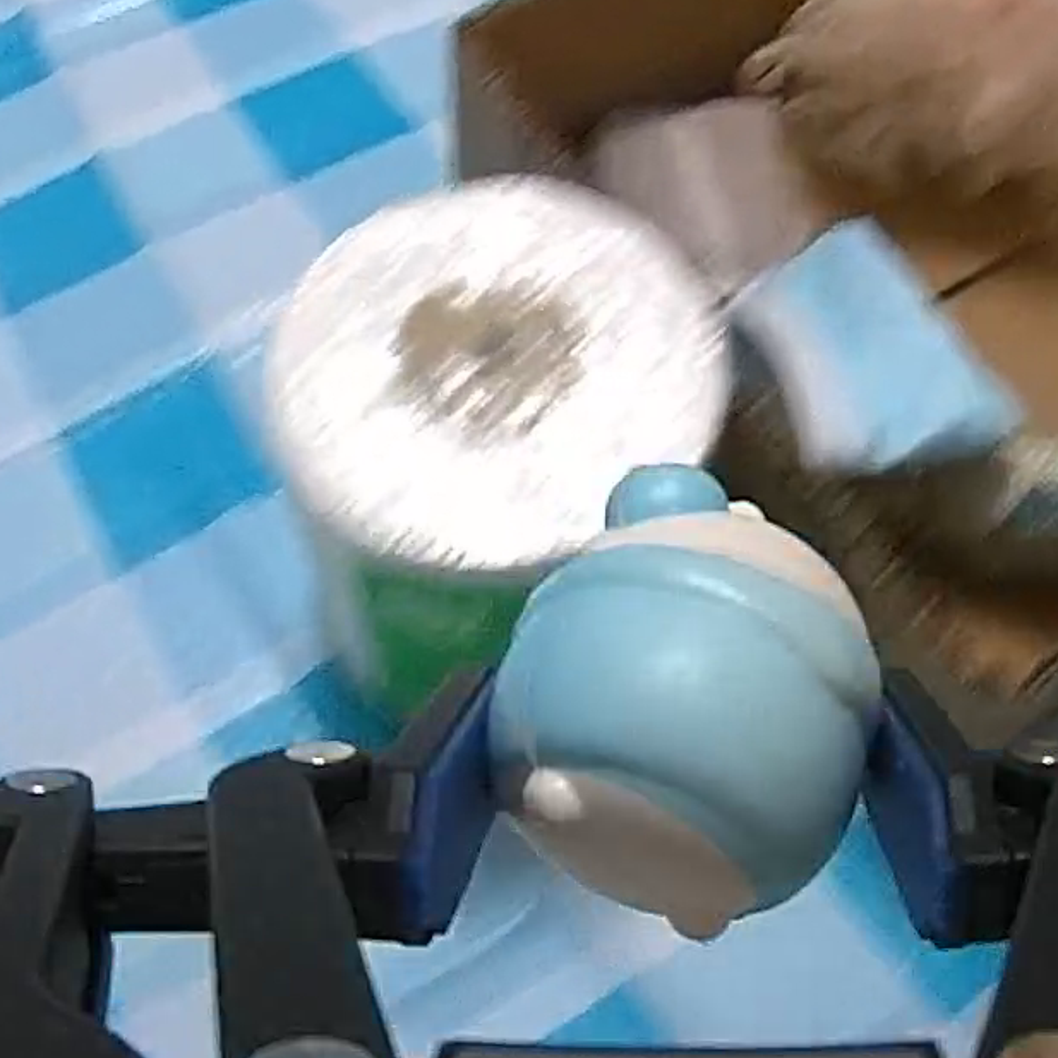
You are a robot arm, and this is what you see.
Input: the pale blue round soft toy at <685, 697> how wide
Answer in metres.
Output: About 0.042 m.
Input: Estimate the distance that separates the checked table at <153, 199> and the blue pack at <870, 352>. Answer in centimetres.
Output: About 26.5 cm.
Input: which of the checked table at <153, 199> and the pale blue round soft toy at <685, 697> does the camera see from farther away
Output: The checked table.
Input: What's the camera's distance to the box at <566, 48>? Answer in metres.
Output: About 0.403 m.
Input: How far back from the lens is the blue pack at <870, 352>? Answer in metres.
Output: About 0.319 m.
